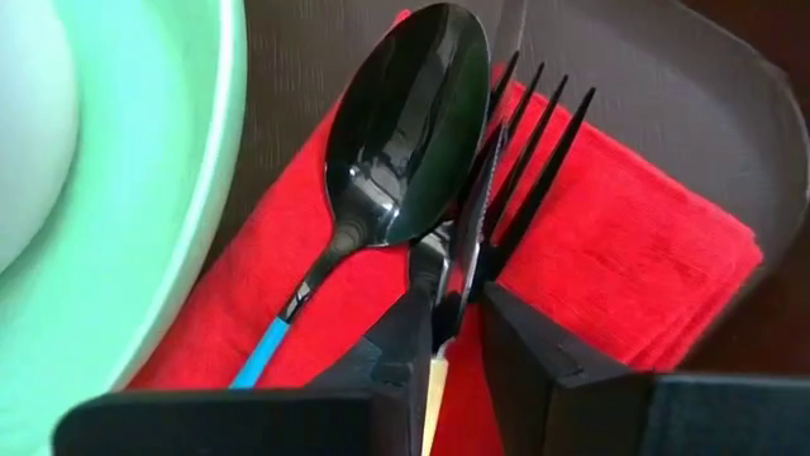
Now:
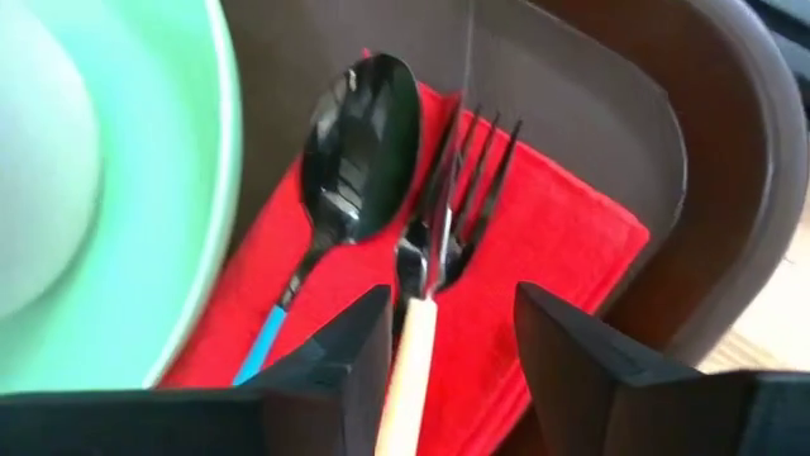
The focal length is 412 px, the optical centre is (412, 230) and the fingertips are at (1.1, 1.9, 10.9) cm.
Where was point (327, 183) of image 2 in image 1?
[358, 164]
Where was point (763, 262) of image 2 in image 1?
out of view
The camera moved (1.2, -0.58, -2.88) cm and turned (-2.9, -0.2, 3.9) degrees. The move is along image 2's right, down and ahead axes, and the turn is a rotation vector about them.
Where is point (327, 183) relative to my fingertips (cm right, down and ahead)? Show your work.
Match in image 1: (358, 164)
Lens distortion: small
Without the rotation = (358, 164) rotated by (2.9, 0.2, -3.9) degrees = (354, 146)
Disparity in y = 146 - 183 = -37 px
Pixels from centre = 146 - 230 = -84 px
Depth = (focal length * move down - pixels from centre * move ahead) / disparity = (412 * (-0.58) - (-84) * (-2.88)) / (-37) = (-238.96 - 241.92) / (-37) = -480.88 / (-37) = 13.0 cm
Right of the camera = (x - centre x) * depth / focal length = (327 - 412) * 13.0 / 412 = -2.7 cm
Down from the camera = (y - centre y) * depth / focal length = (183 - 230) * 13.0 / 412 = -1.5 cm
From the fingertips = (right, down, depth) - fingertips = (-2.7, -1.5, 13.0) - (1.1, 1.9, 10.9) = (-3.8, -3.4, 2.1) cm
Between the fingers? no
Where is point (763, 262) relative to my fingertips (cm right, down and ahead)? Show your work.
Match in image 1: out of view, so can't triangulate
Estimated depth: about 11.6 cm
Right of the camera = (x - centre x) * depth / focal length = (763 - 412) * 11.6 / 412 = 9.9 cm
Down from the camera = (y - centre y) * depth / focal length = (262 - 230) * 11.6 / 412 = 0.9 cm
From the fingertips = (right, down, depth) - fingertips = (9.9, 0.9, 11.6) - (1.1, 1.9, 10.9) = (8.8, -1.0, 0.7) cm
Between the fingers? no
